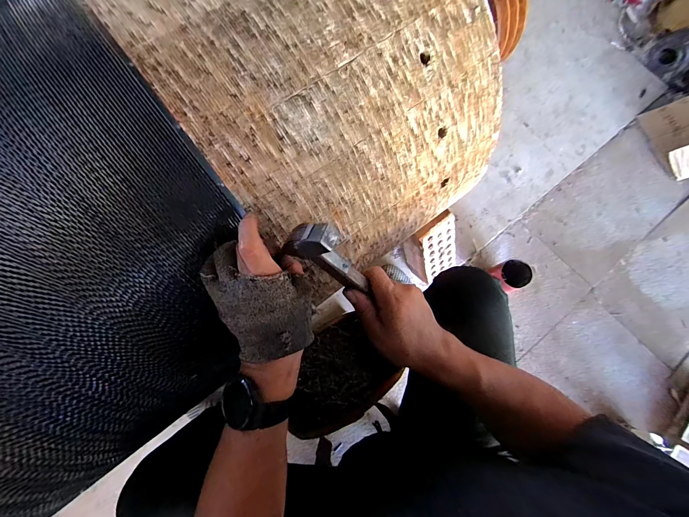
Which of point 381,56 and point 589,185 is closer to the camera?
point 381,56

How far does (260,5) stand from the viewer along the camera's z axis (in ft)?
1.019

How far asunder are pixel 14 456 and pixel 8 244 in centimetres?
23.2

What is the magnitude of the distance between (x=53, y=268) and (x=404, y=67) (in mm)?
409

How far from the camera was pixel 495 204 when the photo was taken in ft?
3.300

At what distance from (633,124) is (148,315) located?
1466mm

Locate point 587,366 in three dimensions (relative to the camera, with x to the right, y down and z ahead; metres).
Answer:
(0.695, 0.309, 0.892)

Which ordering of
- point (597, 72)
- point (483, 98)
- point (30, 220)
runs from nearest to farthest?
point (30, 220) < point (483, 98) < point (597, 72)

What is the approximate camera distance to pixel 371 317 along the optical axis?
34.5 centimetres

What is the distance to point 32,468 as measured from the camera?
345mm

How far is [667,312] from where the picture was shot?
944 mm

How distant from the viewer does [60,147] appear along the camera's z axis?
0.887ft

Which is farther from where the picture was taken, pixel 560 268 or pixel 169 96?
pixel 560 268

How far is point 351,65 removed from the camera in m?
0.338

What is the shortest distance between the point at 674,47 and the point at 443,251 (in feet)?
3.673

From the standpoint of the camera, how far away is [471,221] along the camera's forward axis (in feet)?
3.301

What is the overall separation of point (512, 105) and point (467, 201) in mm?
423

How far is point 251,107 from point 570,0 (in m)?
1.541

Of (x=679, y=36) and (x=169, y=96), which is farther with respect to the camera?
(x=679, y=36)

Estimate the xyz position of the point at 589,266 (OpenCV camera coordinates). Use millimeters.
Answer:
(756, 24, 963)

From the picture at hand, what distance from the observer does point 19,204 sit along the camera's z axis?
267mm

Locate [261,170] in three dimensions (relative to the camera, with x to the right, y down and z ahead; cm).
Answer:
(-8.7, -9.3, 33.0)

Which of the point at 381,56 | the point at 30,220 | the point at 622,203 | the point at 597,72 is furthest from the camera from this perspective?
the point at 597,72
